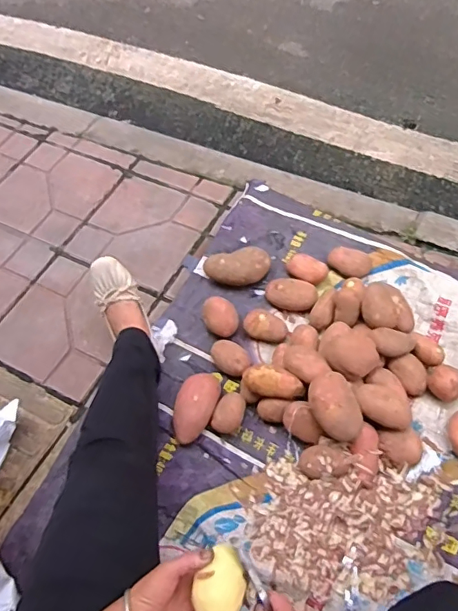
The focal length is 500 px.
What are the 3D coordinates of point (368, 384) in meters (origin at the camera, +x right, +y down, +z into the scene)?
(0.267, 0.151, 0.942)

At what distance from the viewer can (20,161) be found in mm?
1458

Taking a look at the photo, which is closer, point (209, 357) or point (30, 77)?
point (209, 357)

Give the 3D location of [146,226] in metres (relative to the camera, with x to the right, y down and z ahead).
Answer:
(-0.205, -0.198, 1.295)

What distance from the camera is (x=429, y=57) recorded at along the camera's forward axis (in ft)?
5.137

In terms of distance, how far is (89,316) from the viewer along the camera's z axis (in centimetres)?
116.4

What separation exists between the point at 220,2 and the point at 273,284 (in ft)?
4.078

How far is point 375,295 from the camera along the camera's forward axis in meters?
1.017

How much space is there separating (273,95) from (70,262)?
2.671 ft

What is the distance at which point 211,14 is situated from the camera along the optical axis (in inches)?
70.29

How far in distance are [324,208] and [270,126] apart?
38.1cm

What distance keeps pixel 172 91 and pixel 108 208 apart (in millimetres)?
535

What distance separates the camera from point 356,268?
110.8 centimetres

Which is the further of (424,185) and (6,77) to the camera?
(6,77)

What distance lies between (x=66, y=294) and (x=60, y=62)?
967 mm

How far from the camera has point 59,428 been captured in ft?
3.429

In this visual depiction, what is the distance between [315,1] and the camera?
177.2 centimetres

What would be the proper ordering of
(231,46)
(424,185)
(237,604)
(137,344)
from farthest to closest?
(231,46) → (424,185) → (137,344) → (237,604)

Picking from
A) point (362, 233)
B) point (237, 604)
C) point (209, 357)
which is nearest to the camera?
point (237, 604)

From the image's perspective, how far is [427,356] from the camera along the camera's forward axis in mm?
972

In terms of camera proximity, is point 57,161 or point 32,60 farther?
point 32,60

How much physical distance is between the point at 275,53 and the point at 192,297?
0.986m

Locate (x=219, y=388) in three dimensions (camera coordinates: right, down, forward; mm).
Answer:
(-19, 166, 1005)
